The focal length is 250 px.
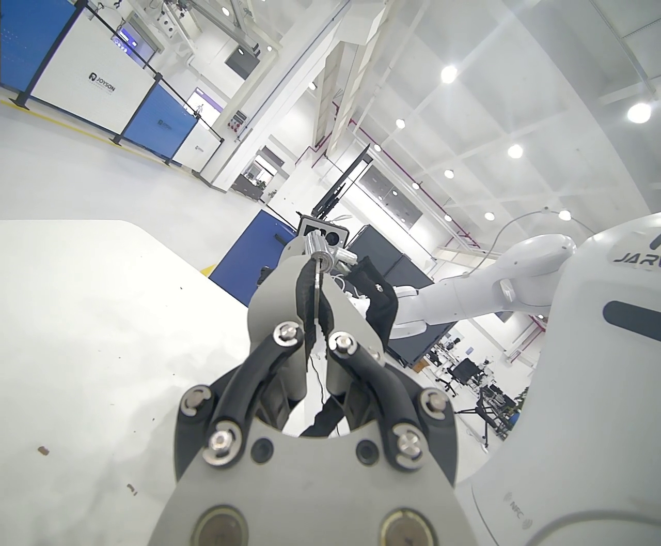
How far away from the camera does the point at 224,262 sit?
4.043 ft

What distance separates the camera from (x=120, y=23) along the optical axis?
3740mm

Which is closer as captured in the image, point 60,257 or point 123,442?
point 123,442

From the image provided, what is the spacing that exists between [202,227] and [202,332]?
3.14 m

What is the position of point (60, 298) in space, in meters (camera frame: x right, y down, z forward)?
(-0.344, 0.028, 0.311)

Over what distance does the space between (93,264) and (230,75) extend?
7.61 m

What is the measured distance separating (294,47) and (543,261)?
6.85 m

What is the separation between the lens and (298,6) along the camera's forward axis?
4.96m

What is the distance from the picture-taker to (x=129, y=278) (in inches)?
17.72

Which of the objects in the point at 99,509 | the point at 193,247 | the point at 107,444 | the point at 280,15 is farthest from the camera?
the point at 280,15

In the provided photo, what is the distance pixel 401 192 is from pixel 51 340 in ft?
26.62

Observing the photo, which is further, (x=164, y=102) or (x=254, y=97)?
(x=254, y=97)

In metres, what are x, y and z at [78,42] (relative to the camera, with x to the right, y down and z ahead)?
(-2.390, -2.358, 2.123)

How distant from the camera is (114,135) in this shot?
3393 millimetres

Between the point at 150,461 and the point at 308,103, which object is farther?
the point at 308,103

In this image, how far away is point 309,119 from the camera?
747.1 centimetres

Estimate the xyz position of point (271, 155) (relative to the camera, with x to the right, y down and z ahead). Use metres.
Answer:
(-1.366, -3.752, 7.548)

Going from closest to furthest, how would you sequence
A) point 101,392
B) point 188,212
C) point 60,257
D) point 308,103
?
point 101,392 → point 60,257 → point 188,212 → point 308,103

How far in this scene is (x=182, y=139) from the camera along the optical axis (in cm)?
461.6

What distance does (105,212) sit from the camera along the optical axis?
1827 mm

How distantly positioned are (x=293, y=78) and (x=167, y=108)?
2.90m

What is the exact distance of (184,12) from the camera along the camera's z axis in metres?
4.98

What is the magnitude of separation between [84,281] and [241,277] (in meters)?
0.87
